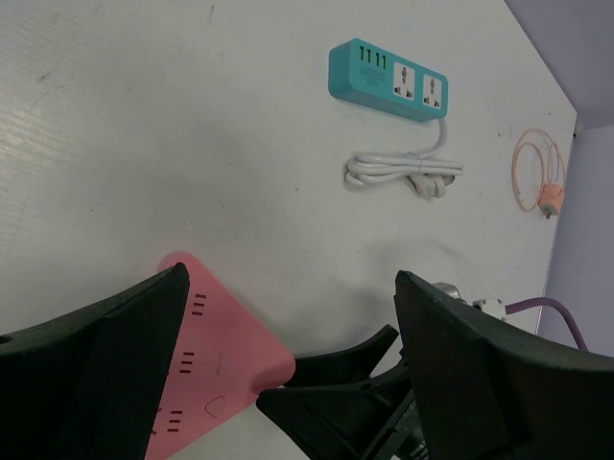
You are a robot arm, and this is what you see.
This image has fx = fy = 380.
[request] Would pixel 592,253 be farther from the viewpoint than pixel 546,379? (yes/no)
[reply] Yes.
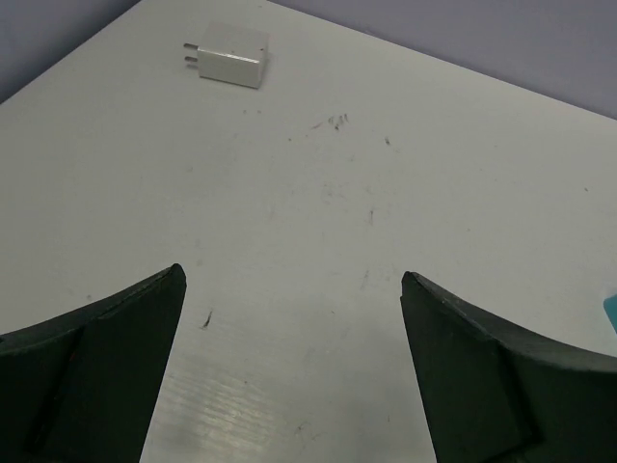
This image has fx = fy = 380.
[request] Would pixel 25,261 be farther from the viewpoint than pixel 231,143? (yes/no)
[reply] No.
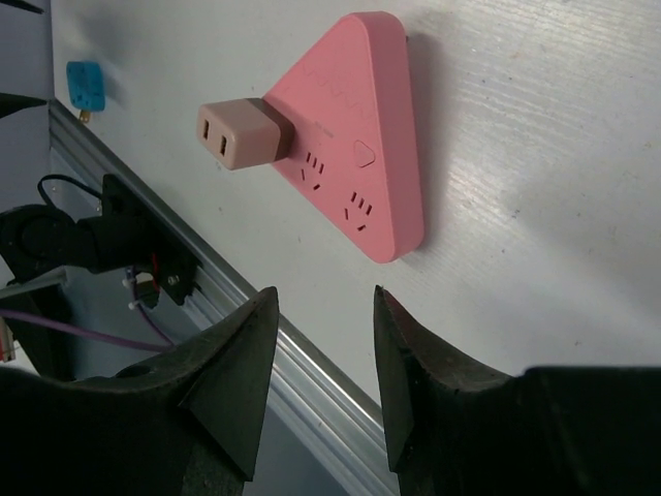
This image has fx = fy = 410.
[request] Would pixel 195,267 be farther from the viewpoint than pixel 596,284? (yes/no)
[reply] Yes.
